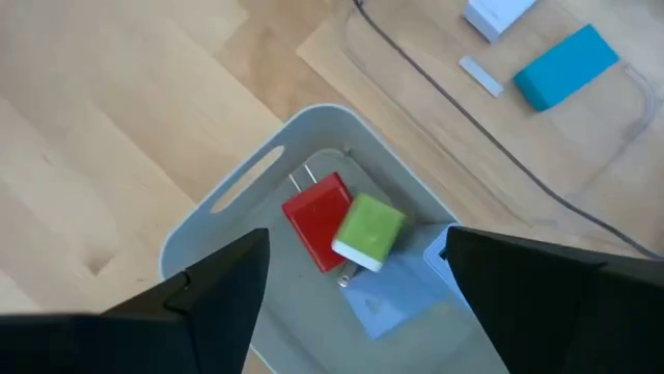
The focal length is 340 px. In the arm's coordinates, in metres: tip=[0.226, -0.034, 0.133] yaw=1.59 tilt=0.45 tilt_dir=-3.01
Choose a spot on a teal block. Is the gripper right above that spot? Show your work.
Teal block: at (565, 67)
Going straight down, the gripper lands at: (357, 231)
Error right in the picture ≈ 0.153 m
Error up in the picture ≈ 0.117 m
Picture right, in the arm's axes = (cos(yaw), sin(yaw)) = (cos(1.59), sin(1.59)) = (-0.019, 1.000)
Picture up, in the arm's axes = (-sin(yaw), cos(yaw)) = (-1.000, -0.019)
Move = error right · picture right + error up · picture up = 0.153 · (-0.019, 1.000) + 0.117 · (-1.000, -0.019) = (-0.120, 0.151) m
Goal = tip + move = (0.226, -0.034) + (-0.120, 0.151) = (0.106, 0.117) m
Distance to move = √((-0.120)² + 0.151²) = 0.193 m
Lined up (within 0.02 m)? 0.193 ≥ 0.02, so no
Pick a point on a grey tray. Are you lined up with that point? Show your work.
Grey tray: at (223, 209)
Going straight down, the gripper lands at: (357, 231)
Error right in the picture ≈ -0.083 m
Error up in the picture ≈ 0.014 m
Picture right, in the arm's axes = (cos(yaw), sin(yaw)) = (cos(1.59), sin(1.59)) = (-0.019, 1.000)
Picture up, in the arm's axes = (-sin(yaw), cos(yaw)) = (-1.000, -0.019)
Move = error right · picture right + error up · picture up = -0.083 · (-0.019, 1.000) + 0.014 · (-1.000, -0.019) = (-0.012, -0.083) m
Goal = tip + move = (0.226, -0.034) + (-0.012, -0.083) = (0.214, -0.117) m
Distance to move = √((-0.012)² + (-0.083)²) = 0.084 m
Lined up (within 0.02 m)? 0.084 ≥ 0.02, so no
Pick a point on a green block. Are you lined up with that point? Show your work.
Green block: at (368, 231)
Going straight down, the gripper lands at: (357, 231)
Error right in the picture ≈ 0.006 m
Error up in the picture ≈ 0.001 m
Picture right, in the arm's axes = (cos(yaw), sin(yaw)) = (cos(1.59), sin(1.59)) = (-0.019, 1.000)
Picture up, in the arm's axes = (-sin(yaw), cos(yaw)) = (-1.000, -0.019)
Move = error right · picture right + error up · picture up = 0.006 · (-0.019, 1.000) + 0.001 · (-1.000, -0.019) = (-0.001, 0.006) m
Goal = tip + move = (0.226, -0.034) + (-0.001, 0.006) = (0.225, -0.028) m
Distance to move = √((-0.001)² + 0.006²) = 0.006 m
Lined up (within 0.02 m)? 0.006 < 0.02, so yes
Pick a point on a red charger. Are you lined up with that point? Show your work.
Red charger: at (316, 219)
Going straight down, the gripper lands at: (357, 231)
Error right in the picture ≈ -0.027 m
Error up in the picture ≈ 0.007 m
Picture right, in the arm's axes = (cos(yaw), sin(yaw)) = (cos(1.59), sin(1.59)) = (-0.019, 1.000)
Picture up, in the arm's axes = (-sin(yaw), cos(yaw)) = (-1.000, -0.019)
Move = error right · picture right + error up · picture up = -0.027 · (-0.019, 1.000) + 0.007 · (-1.000, -0.019) = (-0.006, -0.027) m
Goal = tip + move = (0.226, -0.034) + (-0.006, -0.027) = (0.220, -0.061) m
Distance to move = √((-0.006)² + (-0.027)²) = 0.028 m
Lined up (within 0.02 m)? 0.028 ≥ 0.02, so no
